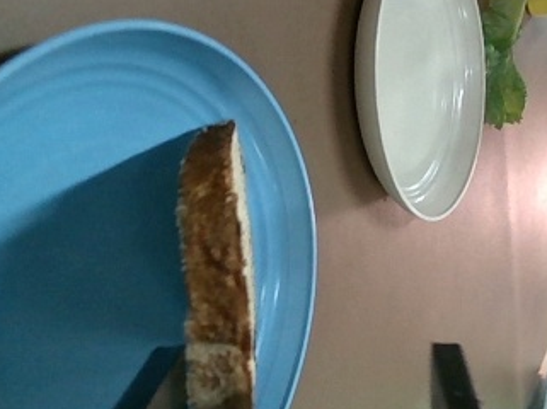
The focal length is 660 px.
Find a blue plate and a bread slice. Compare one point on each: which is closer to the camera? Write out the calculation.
Blue plate: pixel (12, 288), depth ≈ 19.8 cm
Bread slice: pixel (213, 213), depth ≈ 16.1 cm
Compare the depths: 16.1 < 19.8
Closer to the camera: bread slice
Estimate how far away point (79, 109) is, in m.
0.216
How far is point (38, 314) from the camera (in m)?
0.206
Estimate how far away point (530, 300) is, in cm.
82.1
